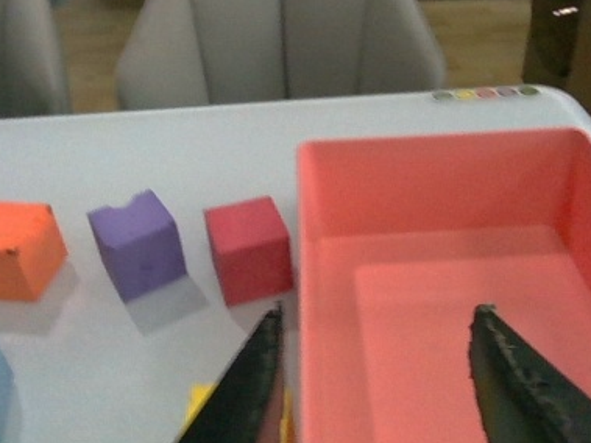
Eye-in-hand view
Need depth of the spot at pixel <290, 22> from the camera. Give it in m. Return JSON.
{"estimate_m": 0.959}
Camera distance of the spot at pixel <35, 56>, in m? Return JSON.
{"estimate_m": 0.893}
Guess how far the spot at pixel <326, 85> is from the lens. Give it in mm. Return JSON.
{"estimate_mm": 983}
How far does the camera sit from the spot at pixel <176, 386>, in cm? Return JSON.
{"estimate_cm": 46.8}
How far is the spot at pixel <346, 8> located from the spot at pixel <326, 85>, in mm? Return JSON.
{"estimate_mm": 122}
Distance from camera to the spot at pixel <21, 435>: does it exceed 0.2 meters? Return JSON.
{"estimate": true}
